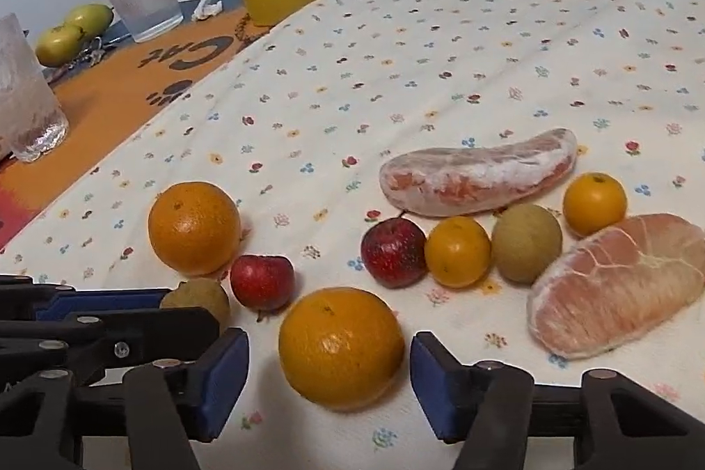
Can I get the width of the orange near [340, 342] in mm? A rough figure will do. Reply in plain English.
Somewhere near 38 millimeters.
